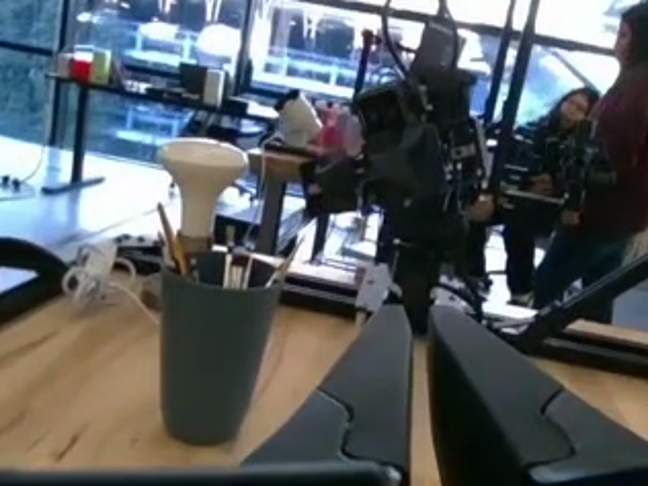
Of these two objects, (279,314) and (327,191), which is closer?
(327,191)

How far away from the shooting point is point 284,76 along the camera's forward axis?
4434mm

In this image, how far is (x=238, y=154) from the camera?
27.47 inches

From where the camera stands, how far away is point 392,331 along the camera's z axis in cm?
9.4

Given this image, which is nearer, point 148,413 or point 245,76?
point 148,413

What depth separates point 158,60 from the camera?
14.790 ft

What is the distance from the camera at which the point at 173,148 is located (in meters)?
0.69

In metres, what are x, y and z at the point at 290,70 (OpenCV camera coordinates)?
(-0.221, -1.149, 4.421)

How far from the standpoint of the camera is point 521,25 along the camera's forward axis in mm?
4164

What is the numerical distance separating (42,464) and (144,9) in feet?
14.71

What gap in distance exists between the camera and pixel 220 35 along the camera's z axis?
174.41 inches

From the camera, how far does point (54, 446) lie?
1.478ft

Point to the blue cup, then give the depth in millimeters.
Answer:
(212, 351), 450 millimeters

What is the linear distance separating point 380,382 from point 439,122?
1.914 feet

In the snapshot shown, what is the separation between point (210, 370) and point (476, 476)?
0.40 metres

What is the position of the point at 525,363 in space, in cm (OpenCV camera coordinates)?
(2.5, 1.5, 8.2)

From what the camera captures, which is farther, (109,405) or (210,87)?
(210,87)

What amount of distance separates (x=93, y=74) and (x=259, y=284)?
4229 mm
